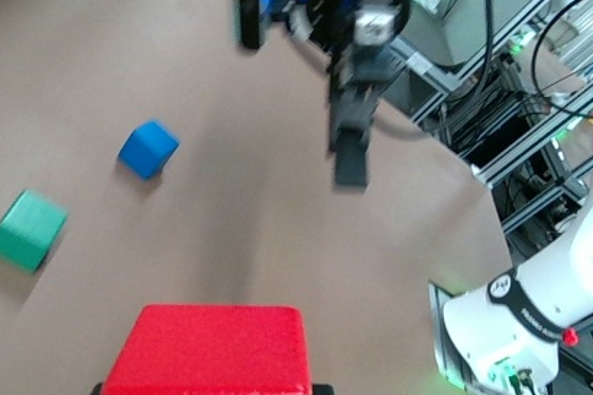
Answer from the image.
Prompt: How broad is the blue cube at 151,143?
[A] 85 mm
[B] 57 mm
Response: [B] 57 mm

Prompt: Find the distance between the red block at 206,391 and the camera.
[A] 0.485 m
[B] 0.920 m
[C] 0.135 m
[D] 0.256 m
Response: [C] 0.135 m

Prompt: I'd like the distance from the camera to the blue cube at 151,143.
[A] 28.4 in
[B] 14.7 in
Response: [A] 28.4 in

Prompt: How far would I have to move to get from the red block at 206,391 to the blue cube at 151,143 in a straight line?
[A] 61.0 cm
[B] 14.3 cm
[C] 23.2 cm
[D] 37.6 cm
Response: [A] 61.0 cm

